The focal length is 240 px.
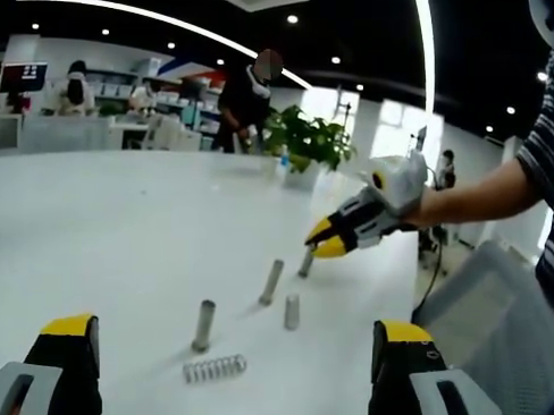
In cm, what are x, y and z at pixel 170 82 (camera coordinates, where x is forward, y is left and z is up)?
(416.3, 211.2, 263.8)

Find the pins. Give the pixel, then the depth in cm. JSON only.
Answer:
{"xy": [206, 325], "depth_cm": 17.2}

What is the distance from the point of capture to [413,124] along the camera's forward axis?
4.088 metres

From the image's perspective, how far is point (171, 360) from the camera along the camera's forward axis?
6.32 inches

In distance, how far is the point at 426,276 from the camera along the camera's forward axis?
92.98 inches

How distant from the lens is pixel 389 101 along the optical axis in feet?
14.094

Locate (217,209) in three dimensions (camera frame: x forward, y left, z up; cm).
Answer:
(53.0, 13.4, -0.4)

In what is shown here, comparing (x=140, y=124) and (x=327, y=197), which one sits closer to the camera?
(x=327, y=197)

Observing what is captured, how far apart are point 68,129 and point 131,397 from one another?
114.0cm

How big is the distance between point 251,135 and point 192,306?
1484mm

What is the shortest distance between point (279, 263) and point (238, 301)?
0.067 metres

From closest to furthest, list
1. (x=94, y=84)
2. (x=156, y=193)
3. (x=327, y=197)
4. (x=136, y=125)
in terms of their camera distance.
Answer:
(x=156, y=193), (x=327, y=197), (x=136, y=125), (x=94, y=84)

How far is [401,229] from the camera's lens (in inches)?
12.47

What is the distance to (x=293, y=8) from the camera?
2.672 meters

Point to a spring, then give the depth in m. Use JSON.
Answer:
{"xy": [213, 366], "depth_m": 0.166}

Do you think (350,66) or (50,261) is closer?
(50,261)

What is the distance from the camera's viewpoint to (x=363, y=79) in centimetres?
414.3

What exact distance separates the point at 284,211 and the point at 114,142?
102.67 inches

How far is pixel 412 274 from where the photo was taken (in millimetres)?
446
